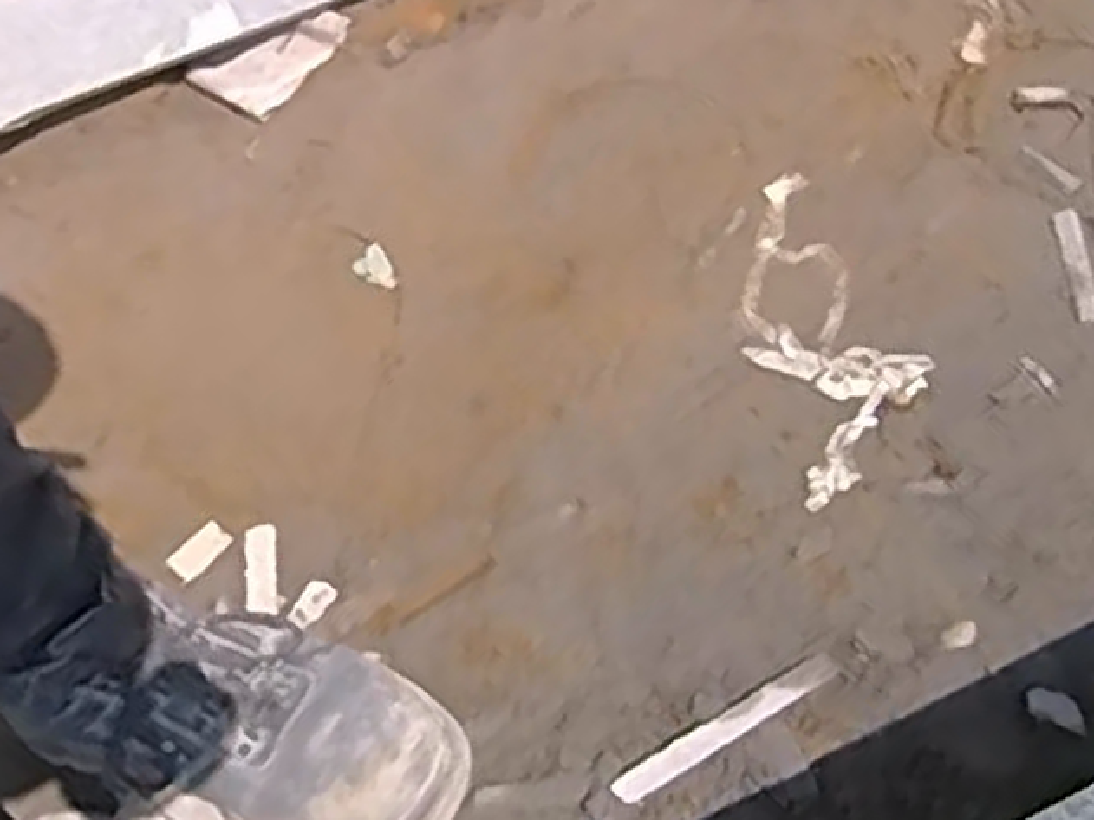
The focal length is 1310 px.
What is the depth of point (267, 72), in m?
1.07
